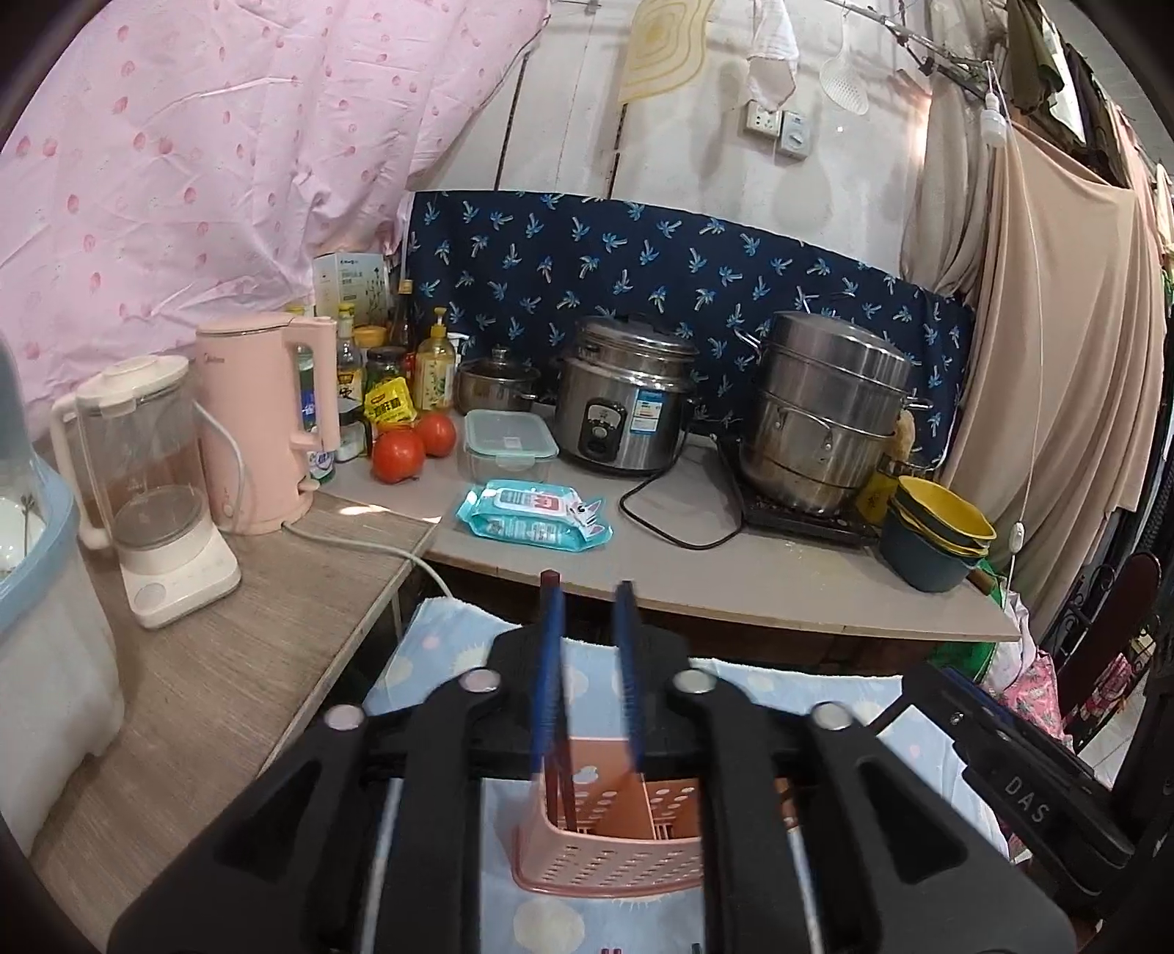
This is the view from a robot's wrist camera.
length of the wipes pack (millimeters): 199
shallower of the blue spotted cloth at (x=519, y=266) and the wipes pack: wipes pack
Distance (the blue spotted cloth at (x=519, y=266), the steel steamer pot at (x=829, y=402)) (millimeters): 722
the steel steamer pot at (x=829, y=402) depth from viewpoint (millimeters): 632
